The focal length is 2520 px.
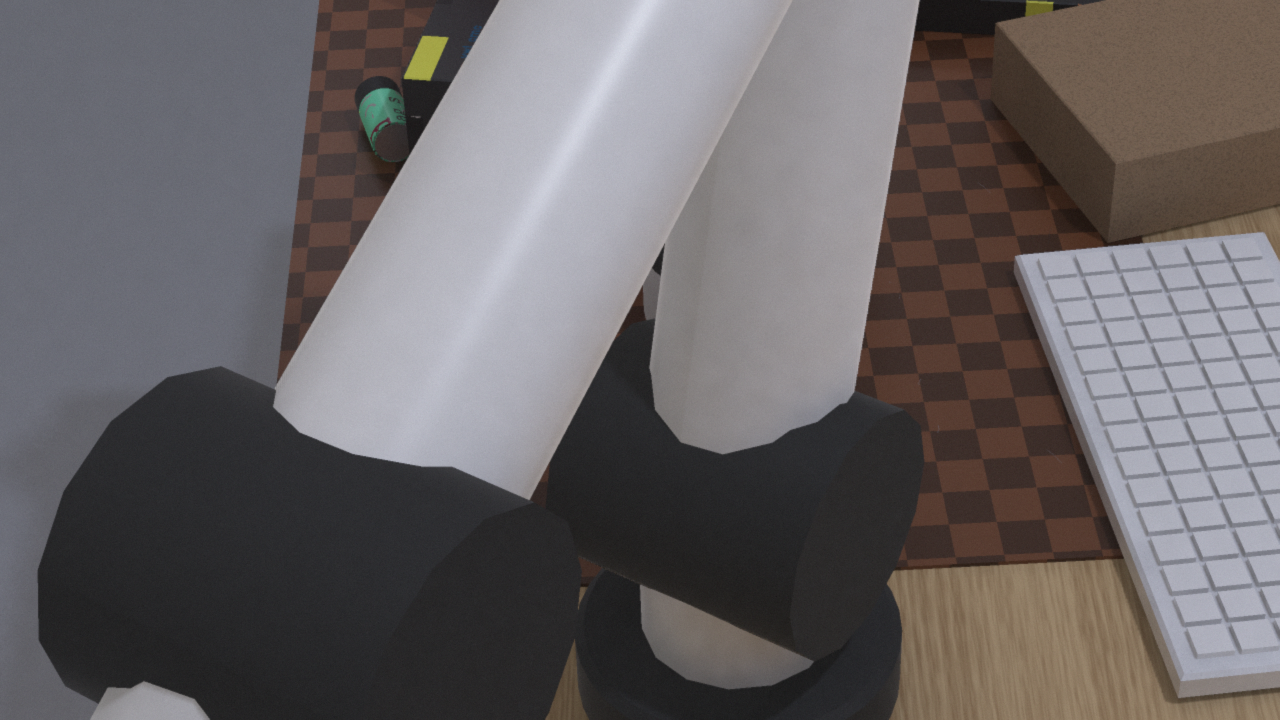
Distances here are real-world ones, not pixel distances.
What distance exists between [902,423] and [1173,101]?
415mm

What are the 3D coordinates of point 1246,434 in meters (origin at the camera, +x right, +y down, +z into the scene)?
(0.279, 0.034, 1.158)

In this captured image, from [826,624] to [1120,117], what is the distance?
436 mm

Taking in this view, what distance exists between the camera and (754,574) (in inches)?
37.26

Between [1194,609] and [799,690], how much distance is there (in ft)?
0.597

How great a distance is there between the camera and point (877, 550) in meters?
0.999

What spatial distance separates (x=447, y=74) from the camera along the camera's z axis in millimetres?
1316

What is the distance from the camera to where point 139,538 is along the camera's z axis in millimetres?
679

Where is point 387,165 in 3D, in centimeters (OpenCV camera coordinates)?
(-13.9, -10.7, 138.3)

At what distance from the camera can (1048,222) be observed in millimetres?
1322

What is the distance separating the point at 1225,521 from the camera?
111.7 centimetres

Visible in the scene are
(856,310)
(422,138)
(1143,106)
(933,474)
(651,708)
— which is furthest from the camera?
(1143,106)

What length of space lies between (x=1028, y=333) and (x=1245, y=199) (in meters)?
0.158

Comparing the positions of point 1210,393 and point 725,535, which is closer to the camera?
point 725,535

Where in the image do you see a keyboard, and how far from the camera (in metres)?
[1179,434], 1.160 metres

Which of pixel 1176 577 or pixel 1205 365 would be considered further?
pixel 1205 365

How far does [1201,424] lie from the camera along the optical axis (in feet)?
3.822

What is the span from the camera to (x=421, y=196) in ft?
2.386
